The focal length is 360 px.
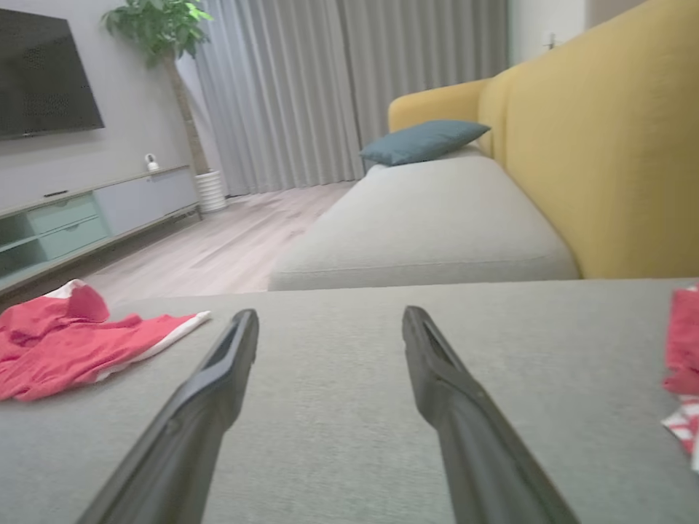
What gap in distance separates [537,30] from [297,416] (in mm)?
2703

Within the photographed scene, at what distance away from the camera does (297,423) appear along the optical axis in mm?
251

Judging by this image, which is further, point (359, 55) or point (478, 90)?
point (359, 55)

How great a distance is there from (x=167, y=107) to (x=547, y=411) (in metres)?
3.959

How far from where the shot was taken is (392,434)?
9.01 inches

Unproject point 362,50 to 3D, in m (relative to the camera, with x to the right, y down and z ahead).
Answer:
(0.112, -1.972, 3.500)

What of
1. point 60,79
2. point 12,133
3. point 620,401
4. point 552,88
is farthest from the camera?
point 60,79

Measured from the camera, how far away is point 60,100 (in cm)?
227.3

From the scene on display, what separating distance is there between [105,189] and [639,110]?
2714mm

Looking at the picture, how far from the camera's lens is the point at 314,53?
3.579 meters

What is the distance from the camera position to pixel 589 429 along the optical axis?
213 millimetres

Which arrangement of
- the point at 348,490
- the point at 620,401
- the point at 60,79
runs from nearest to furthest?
the point at 348,490 → the point at 620,401 → the point at 60,79

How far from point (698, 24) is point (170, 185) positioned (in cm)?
310.6

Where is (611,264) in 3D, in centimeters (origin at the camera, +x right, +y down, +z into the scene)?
(37.9, 0.4, 53.8)

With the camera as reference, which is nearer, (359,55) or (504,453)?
(504,453)

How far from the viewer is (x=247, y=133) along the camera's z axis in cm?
402.1

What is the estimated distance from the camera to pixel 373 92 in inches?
142.14

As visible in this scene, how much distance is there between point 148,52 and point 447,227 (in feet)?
11.668

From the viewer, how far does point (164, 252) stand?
236.5 centimetres

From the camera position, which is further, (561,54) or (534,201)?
(534,201)

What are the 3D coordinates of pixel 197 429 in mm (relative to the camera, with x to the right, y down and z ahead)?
(-30, 33, 65)

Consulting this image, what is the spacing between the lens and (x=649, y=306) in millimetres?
332

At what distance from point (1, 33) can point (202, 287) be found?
1.993 m
